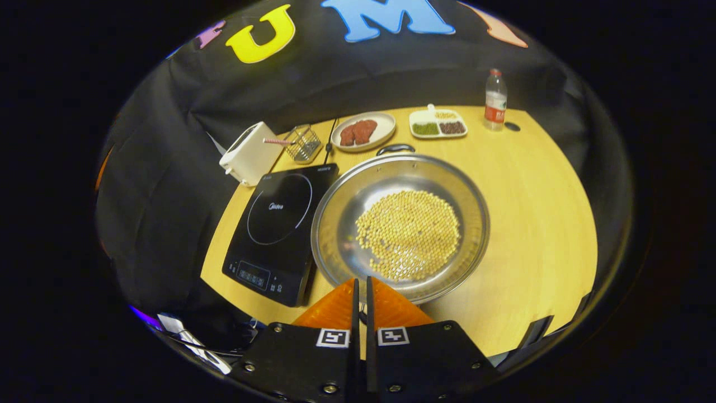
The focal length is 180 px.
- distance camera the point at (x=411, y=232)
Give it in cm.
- 26.2 centimeters.
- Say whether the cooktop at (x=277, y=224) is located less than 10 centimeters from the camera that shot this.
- No.
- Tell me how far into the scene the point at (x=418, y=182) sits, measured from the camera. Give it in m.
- 0.289 meters.
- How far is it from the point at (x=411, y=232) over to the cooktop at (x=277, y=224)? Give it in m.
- 0.245 meters.
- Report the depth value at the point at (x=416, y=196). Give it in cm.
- 28.6 centimeters.
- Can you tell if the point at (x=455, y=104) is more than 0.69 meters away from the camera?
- No.
